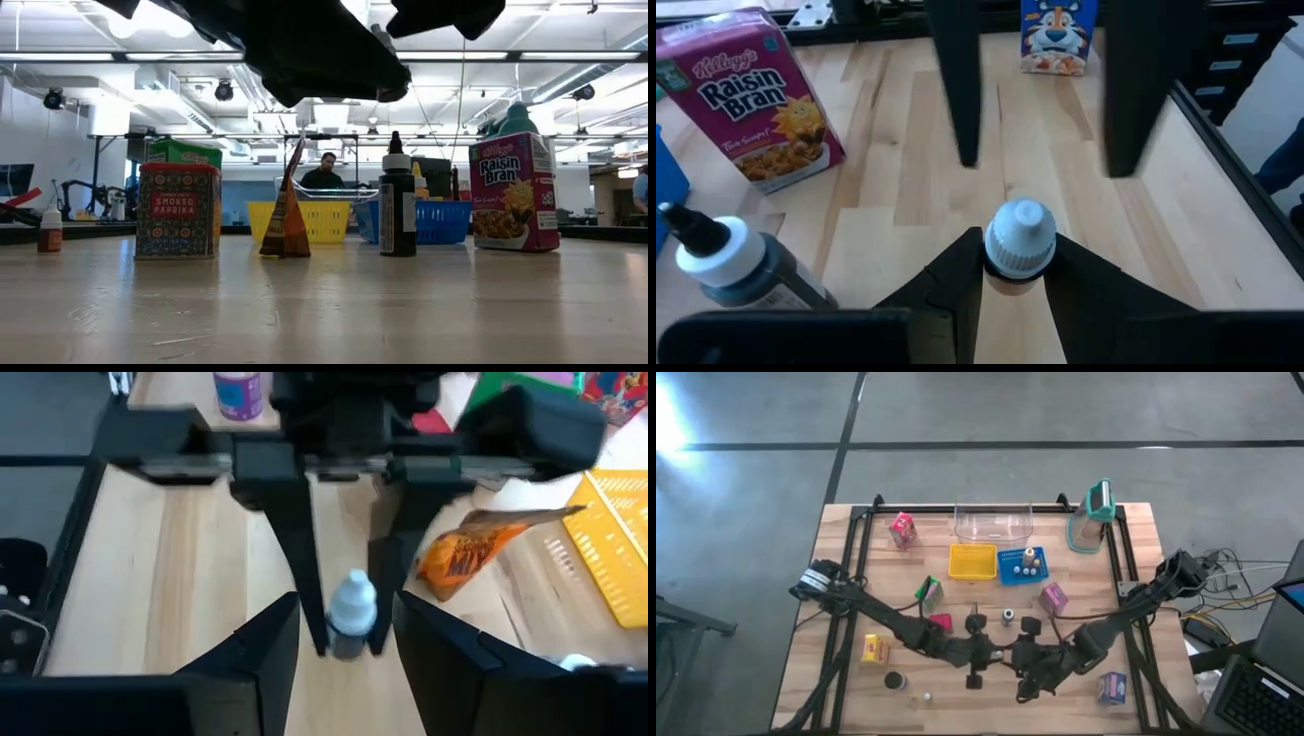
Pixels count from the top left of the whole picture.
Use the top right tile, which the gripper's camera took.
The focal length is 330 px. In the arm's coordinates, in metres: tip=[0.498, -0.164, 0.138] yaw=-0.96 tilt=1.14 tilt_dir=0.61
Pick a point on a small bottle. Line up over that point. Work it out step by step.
Small bottle: at (1022, 233)
Spot straight below the gripper: (1000, 357)
Error right in the image ≈ -0.001 m
Error up in the image ≈ -0.017 m (as if seen from straight overhead; perspective puts the point's pixel above the landing spot)
Image right, in the arm's axes = (cos(yaw), sin(yaw)) = (cos(-0.96), sin(-0.96)) = (0.574, -0.819)
Image up, in the arm's axes = (-sin(yaw), cos(yaw)) = (0.819, 0.574)
Move = error right × image right + error up × image up = -0.001 × (0.574, -0.819) + (-0.017) × (0.819, 0.574) = (-0.014, -0.009) m
New position = tip + move = (0.498, -0.164) + (-0.014, -0.009) = (0.484, -0.173) m
Length of the move = √((-0.014)² + (-0.009)²) = 0.017 m
Lined up before the move (within 0.02 m)? 0.017 < 0.02, so yes
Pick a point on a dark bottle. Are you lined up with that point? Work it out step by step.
Dark bottle: at (731, 268)
Spot straight below the gripper: (1000, 357)
Error right in the image ≈ -0.114 m
Error up in the image ≈ 0.005 m
Image right, in the arm's axes = (cos(yaw), sin(yaw)) = (cos(-0.96), sin(-0.96)) = (0.574, -0.819)
Image up, in the arm's axes = (-sin(yaw), cos(yaw)) = (0.819, 0.574)
Move = error right × image right + error up × image up = -0.114 × (0.574, -0.819) + 0.005 × (0.819, 0.574) = (-0.061, 0.096) m
New position = tip + move = (0.498, -0.164) + (-0.061, 0.096) = (0.437, -0.068) m
Length of the move = √((-0.061)² + 0.096²) = 0.114 m
Lined up (within 0.02 m)? 0.114 ≥ 0.02, so no
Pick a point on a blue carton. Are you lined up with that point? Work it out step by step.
Blue carton: at (1058, 36)
Spot straight below the gripper: (1000, 357)
Error right in the image ≈ 0.065 m
Error up in the image ≈ 0.281 m
Image right, in the arm's axes = (cos(yaw), sin(yaw)) = (cos(-0.96), sin(-0.96)) = (0.574, -0.819)
Image up, in the arm's axes = (-sin(yaw), cos(yaw)) = (0.819, 0.574)
Move = error right × image right + error up × image up = 0.065 × (0.574, -0.819) + 0.281 × (0.819, 0.574) = (0.267, 0.108) m
New position = tip + move = (0.498, -0.164) + (0.267, 0.108) = (0.765, -0.056) m
Length of the move = √(0.267² + 0.108²) = 0.288 m
Lined up (within 0.02 m)? 0.288 ≥ 0.02, so no
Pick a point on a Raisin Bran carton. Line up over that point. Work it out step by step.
Raisin Bran carton: at (757, 101)
Spot straight below the gripper: (1000, 357)
Error right in the image ≈ -0.166 m
Error up in the image ≈ 0.134 m
Image right, in the arm's axes = (cos(yaw), sin(yaw)) = (cos(-0.96), sin(-0.96)) = (0.574, -0.819)
Image up, in the arm's axes = (-sin(yaw), cos(yaw)) = (0.819, 0.574)
Move = error right × image right + error up × image up = -0.166 × (0.574, -0.819) + 0.134 × (0.819, 0.574) = (0.014, 0.213) m
New position = tip + move = (0.498, -0.164) + (0.014, 0.213) = (0.512, 0.049) m
Length of the move = √(0.014² + 0.213²) = 0.213 m
Lined up before the move (within 0.02 m)? 0.213 ≥ 0.02, so no
